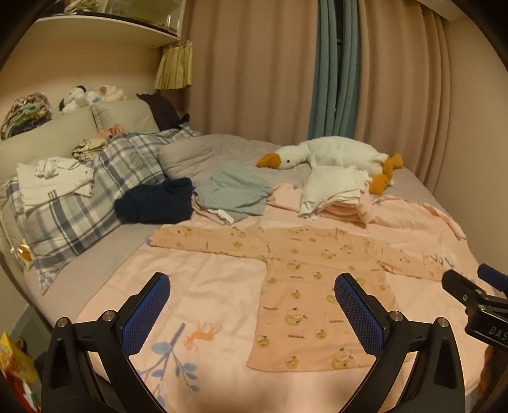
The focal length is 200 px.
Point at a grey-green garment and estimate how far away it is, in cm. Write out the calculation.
Position in the image: (235, 191)
Edges: (209, 178), (263, 212)
Size in the image = √((263 − 209)² + (212 − 178)²) = 64 px
Actual size ≈ 25.5 cm
Distance from the camera = focal length × actual size ÷ size in the image = 200 × 25.5 ÷ 64 = 79.7 cm
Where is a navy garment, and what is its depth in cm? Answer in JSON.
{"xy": [164, 202], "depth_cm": 63.5}
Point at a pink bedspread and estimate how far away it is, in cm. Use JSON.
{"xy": [191, 362], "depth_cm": 27.3}
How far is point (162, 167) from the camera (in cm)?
86.6
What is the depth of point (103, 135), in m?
0.679
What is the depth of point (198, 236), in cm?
59.0
